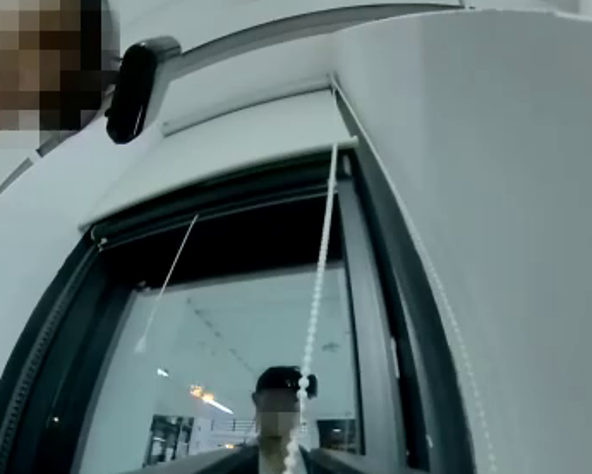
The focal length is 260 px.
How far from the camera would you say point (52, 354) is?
400 mm

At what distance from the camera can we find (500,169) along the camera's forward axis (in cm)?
12.2

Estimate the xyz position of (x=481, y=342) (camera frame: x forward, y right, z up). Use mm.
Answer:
(144, 127, -63)

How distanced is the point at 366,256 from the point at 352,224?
0.08m

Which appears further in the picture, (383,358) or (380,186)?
(380,186)

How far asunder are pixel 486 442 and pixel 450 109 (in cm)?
22.7

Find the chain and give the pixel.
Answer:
(309, 327)

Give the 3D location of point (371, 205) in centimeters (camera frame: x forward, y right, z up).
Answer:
(39.5, 11.3, 5.0)

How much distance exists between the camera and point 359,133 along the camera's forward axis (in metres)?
0.58

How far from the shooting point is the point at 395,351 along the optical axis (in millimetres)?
246

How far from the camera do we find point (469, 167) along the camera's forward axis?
0.519 feet

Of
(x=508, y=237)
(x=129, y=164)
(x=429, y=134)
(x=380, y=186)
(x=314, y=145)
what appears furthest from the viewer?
(x=129, y=164)

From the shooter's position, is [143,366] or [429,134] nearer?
[429,134]

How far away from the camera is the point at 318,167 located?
54.8 centimetres

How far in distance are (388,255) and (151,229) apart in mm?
545

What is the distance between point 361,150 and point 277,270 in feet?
1.08

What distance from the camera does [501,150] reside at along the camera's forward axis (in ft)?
0.39

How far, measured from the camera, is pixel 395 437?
17.3 cm
